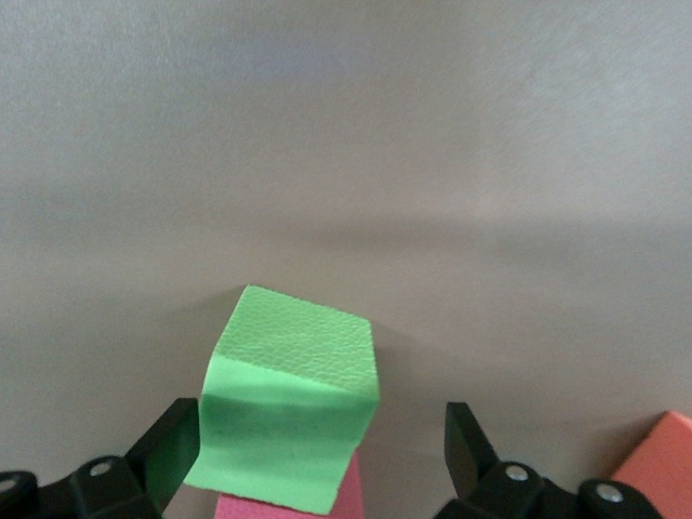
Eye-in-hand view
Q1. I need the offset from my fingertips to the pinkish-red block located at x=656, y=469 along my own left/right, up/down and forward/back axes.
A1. It needs 0.171 meters right, 0.049 meters down and 0.049 meters forward.

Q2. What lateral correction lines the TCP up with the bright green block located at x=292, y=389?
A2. Probably 0.009 meters left.

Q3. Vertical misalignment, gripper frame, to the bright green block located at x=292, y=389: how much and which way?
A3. Roughly 0.022 meters up.

